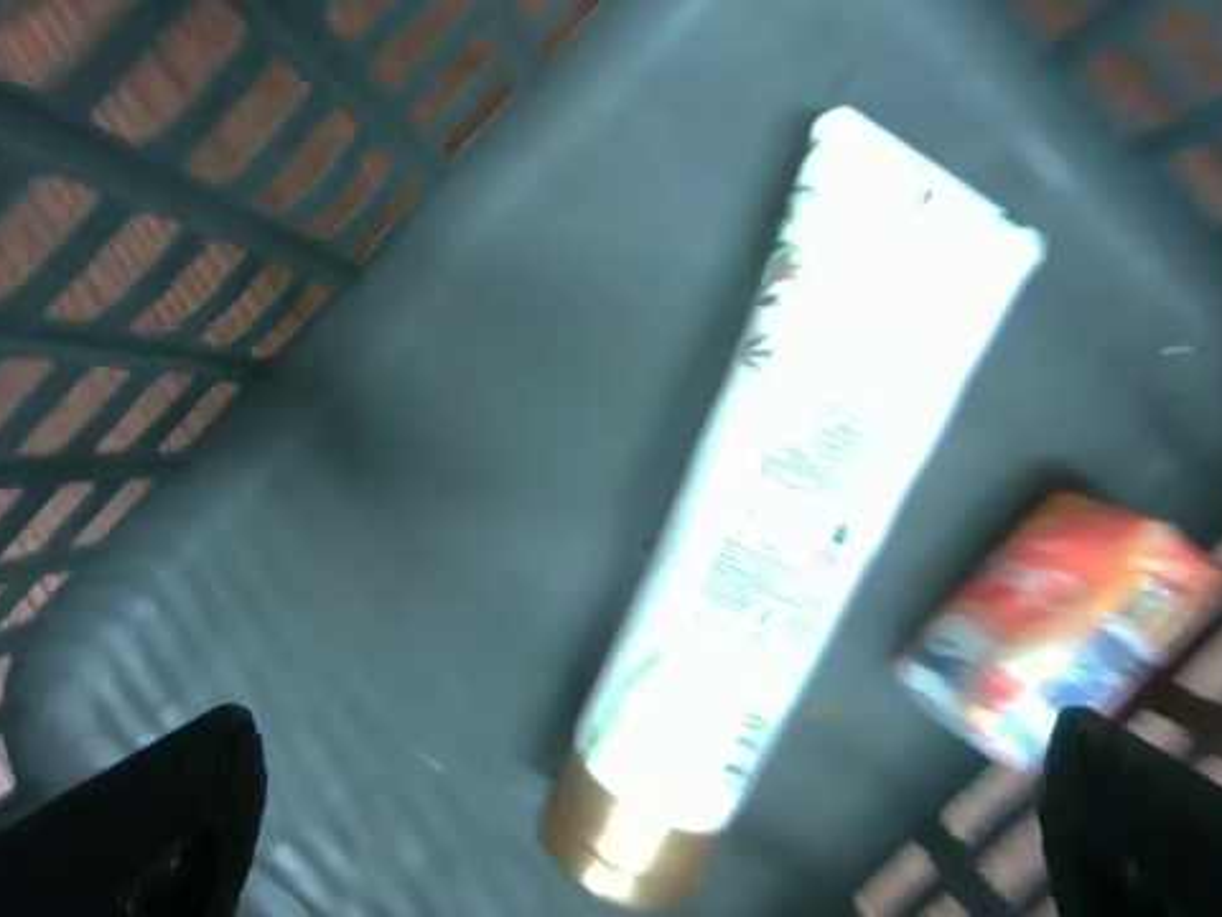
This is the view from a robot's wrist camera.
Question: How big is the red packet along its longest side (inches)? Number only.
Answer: 2.9

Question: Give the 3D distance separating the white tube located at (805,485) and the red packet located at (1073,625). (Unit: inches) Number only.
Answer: 2.9

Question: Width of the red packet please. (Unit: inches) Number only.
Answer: 1.9

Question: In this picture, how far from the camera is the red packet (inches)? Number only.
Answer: 8.0

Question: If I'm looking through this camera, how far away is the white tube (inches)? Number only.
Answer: 8.1

